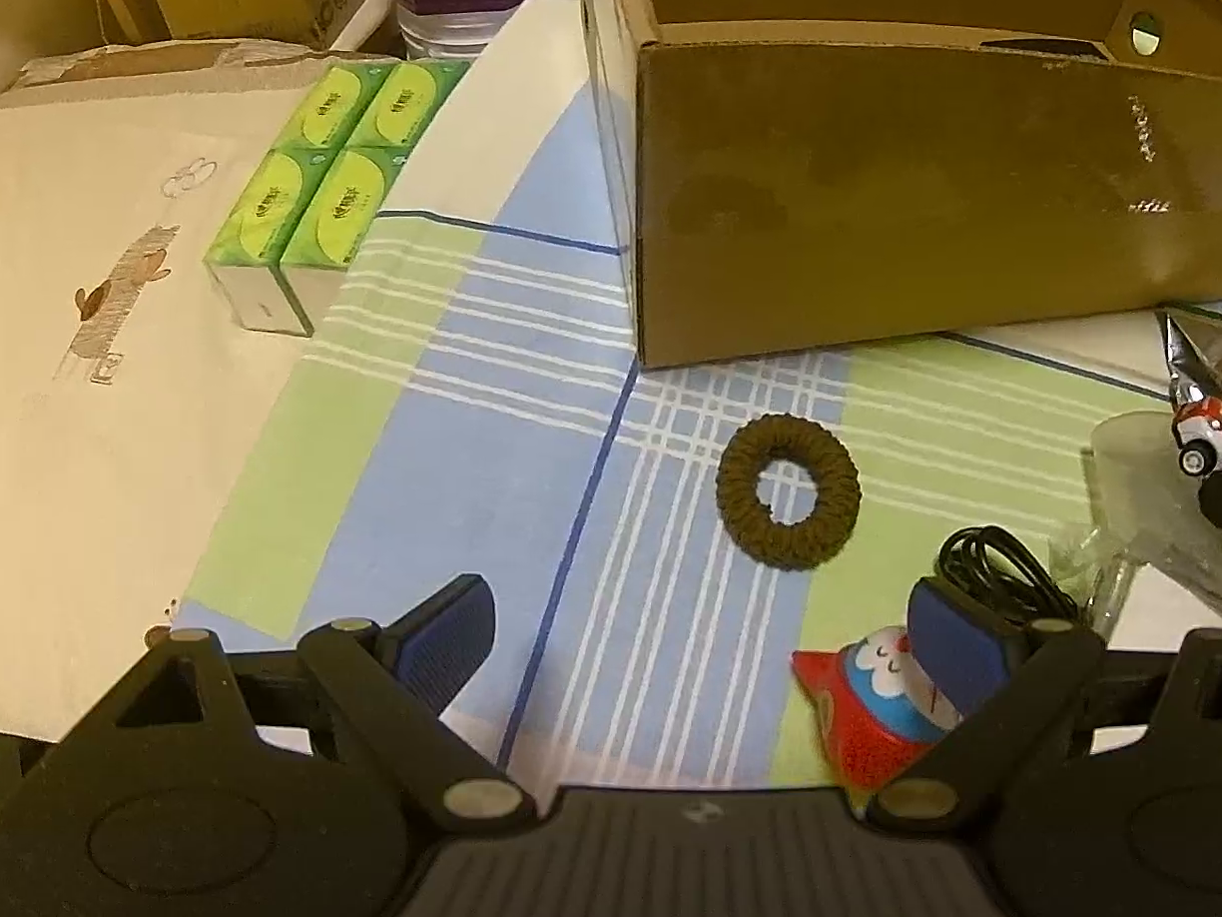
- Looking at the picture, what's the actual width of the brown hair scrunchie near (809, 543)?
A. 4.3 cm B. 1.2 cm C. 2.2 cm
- A. 4.3 cm
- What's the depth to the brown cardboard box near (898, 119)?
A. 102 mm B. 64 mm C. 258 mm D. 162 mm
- D. 162 mm
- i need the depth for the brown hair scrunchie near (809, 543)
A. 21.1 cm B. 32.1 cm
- A. 21.1 cm
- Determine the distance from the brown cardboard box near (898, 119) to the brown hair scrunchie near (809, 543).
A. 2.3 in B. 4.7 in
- B. 4.7 in
